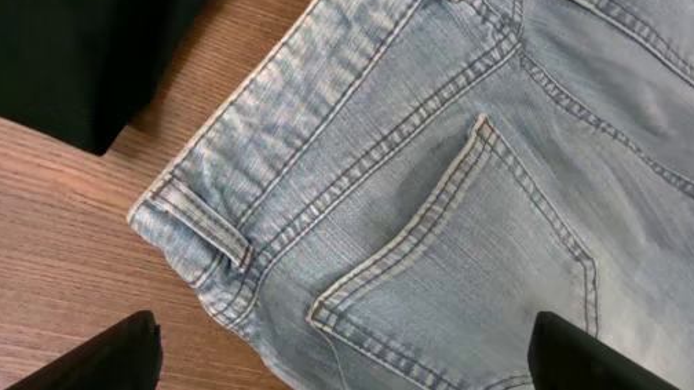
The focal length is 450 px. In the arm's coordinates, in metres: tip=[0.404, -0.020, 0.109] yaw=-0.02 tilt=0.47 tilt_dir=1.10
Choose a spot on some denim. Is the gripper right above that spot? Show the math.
Denim: at (490, 155)
Going straight down, the gripper lands at: (292, 238)
Gap right in the picture ≈ 0.101 m
Gap up in the picture ≈ 0.041 m
Picture right, in the arm's axes = (cos(yaw), sin(yaw)) = (cos(-0.02), sin(-0.02)) = (1.000, -0.020)
Picture up, in the arm's axes = (-sin(yaw), cos(yaw)) = (0.020, 1.000)
Move = gap right * picture right + gap up * picture up = 0.101 * (1.000, -0.020) + 0.041 * (0.020, 1.000) = (0.102, 0.039) m
New position = tip + move = (0.404, -0.020) + (0.102, 0.039) = (0.506, 0.019) m
Distance to move = sqrt(0.102^2 + 0.039^2) = 0.109 m
Lined up (within 0.02 m)? 0.109 >= 0.02, so no
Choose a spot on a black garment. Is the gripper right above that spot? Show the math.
Black garment: at (53, 8)
Going straight down, the gripper lands at: (292, 238)
Gap right in the picture ≈ -0.086 m
Gap up in the picture ≈ 0.088 m
Picture right, in the arm's axes = (cos(yaw), sin(yaw)) = (cos(-0.02), sin(-0.02)) = (1.000, -0.020)
Picture up, in the arm's axes = (-sin(yaw), cos(yaw)) = (0.020, 1.000)
Move = gap right * picture right + gap up * picture up = -0.086 * (1.000, -0.020) + 0.088 * (0.020, 1.000) = (-0.084, 0.090) m
New position = tip + move = (0.404, -0.020) + (-0.084, 0.090) = (0.320, 0.070) m
Distance to move = sqrt((-0.084)^2 + 0.090^2) = 0.123 m
Lined up (within 0.02 m)? 0.123 >= 0.02, so no
